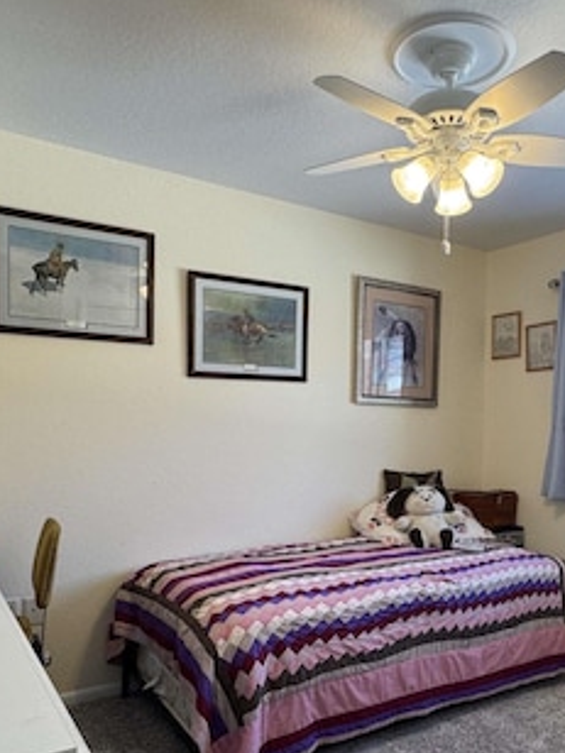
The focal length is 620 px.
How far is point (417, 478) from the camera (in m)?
3.75
